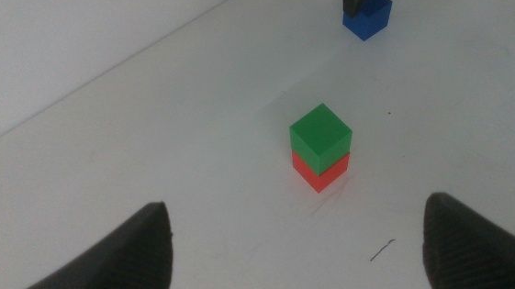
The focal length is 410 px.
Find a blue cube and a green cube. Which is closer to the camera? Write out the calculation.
Blue cube: at (367, 23), depth: about 63.0 cm
Green cube: at (320, 136), depth: about 43.4 cm
Compare the depths: 43.4 < 63.0
Closer to the camera: green cube
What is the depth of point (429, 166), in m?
0.534
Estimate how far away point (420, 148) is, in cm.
55.0
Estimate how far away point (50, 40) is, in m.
0.564
